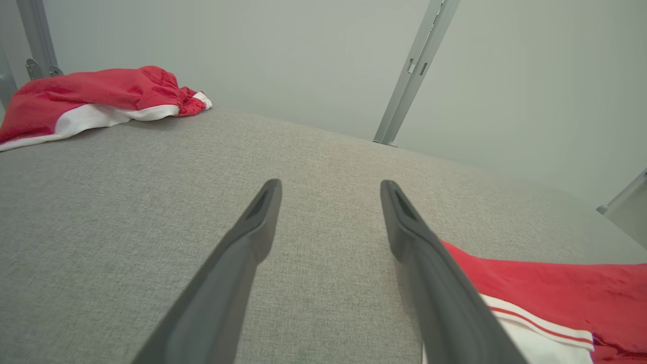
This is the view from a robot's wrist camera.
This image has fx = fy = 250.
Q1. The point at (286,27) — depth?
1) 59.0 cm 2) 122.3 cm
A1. 1

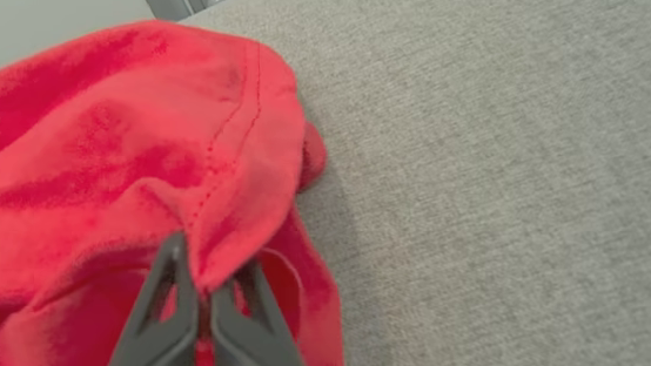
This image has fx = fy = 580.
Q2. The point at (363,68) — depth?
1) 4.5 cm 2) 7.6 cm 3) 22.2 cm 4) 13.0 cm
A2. 3

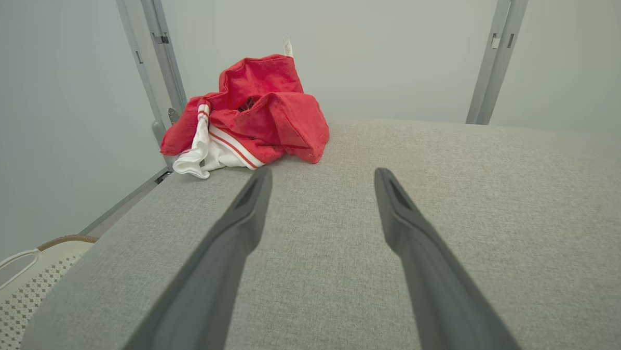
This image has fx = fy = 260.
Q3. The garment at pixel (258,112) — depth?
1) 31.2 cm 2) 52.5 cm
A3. 1

